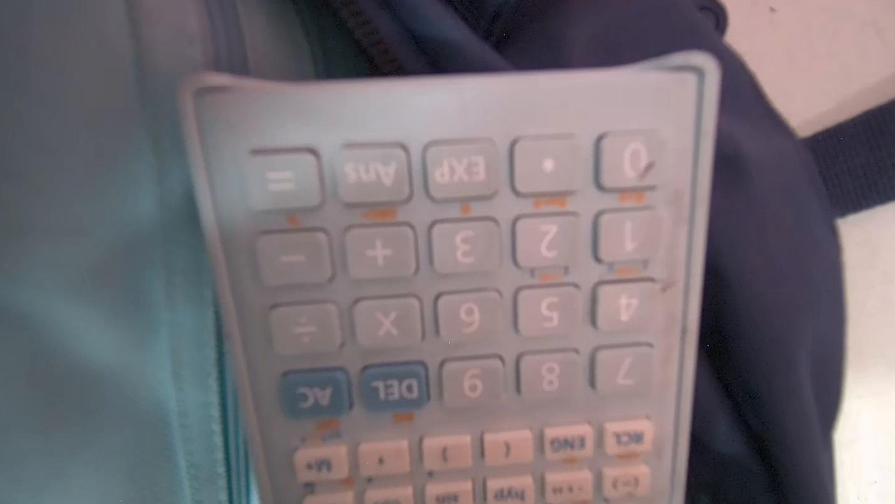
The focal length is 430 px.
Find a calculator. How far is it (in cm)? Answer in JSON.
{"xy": [460, 319], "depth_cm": 6.7}
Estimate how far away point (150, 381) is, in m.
0.088
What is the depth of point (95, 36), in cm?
7.9
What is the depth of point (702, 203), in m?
0.065
